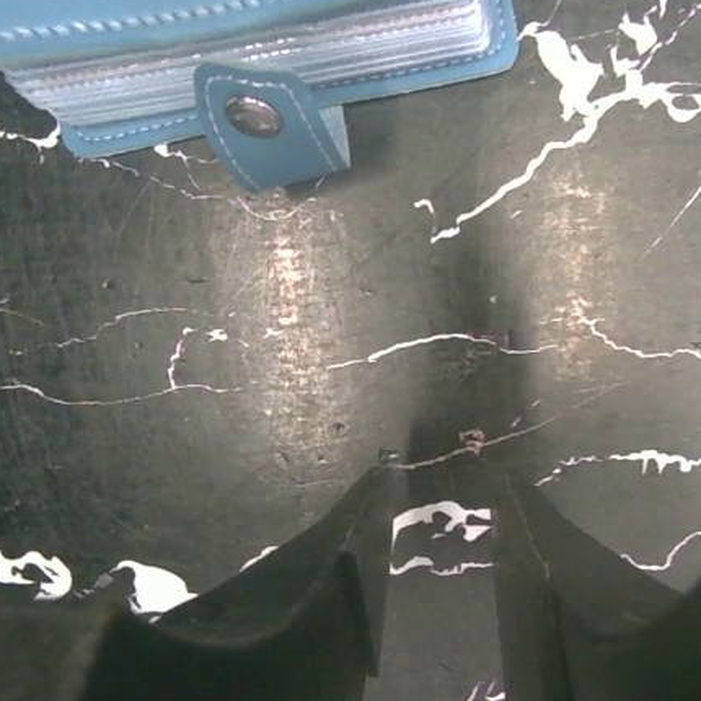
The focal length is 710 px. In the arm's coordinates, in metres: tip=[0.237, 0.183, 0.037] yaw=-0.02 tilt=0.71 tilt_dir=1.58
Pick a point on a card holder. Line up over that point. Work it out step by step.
Card holder: at (157, 67)
Spot straight below the gripper: (442, 450)
Gap right in the picture ≈ -0.053 m
Gap up in the picture ≈ 0.081 m
Picture right, in the arm's axes = (cos(yaw), sin(yaw)) = (cos(-0.02), sin(-0.02)) = (1.000, -0.020)
Picture up, in the arm's axes = (-sin(yaw), cos(yaw)) = (0.020, 1.000)
Move = gap right × picture right + gap up × picture up = -0.053 × (1.000, -0.020) + 0.081 × (0.020, 1.000) = (-0.051, 0.082) m
Goal = tip + move = (0.237, 0.183) + (-0.051, 0.082) = (0.186, 0.265) m
Length of the move = √((-0.051)² + 0.082²) = 0.097 m
Lined up before moving (within 0.02 m)? 0.097 ≥ 0.02, so no
